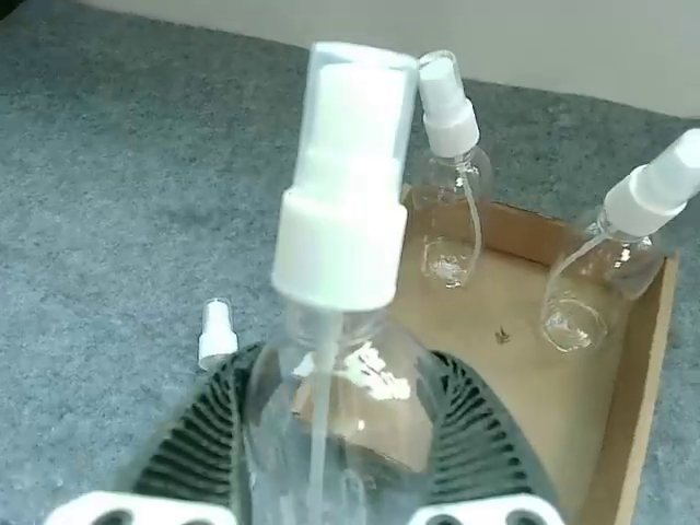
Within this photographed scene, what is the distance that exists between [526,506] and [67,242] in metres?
0.373

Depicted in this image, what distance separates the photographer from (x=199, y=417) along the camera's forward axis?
92 mm

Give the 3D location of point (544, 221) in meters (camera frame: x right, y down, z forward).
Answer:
(0.101, -0.023, 0.275)

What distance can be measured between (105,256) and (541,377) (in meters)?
0.297

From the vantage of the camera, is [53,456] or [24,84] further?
[24,84]

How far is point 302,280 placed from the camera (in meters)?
0.085

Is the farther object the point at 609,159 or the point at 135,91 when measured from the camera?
the point at 135,91

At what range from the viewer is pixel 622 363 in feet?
0.853

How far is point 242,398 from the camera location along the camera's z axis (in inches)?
4.08

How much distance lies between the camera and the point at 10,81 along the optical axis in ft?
1.536

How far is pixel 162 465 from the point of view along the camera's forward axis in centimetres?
8.0

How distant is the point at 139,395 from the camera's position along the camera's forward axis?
291mm

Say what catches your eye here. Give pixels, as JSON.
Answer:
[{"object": "capped bottle", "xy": [334, 305]}]

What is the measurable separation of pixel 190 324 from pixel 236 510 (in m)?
0.248

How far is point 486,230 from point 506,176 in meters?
0.086

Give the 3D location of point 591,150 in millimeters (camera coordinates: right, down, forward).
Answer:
(159, -79, 345)

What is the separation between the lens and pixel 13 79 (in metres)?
0.470

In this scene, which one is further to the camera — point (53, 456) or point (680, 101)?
point (680, 101)
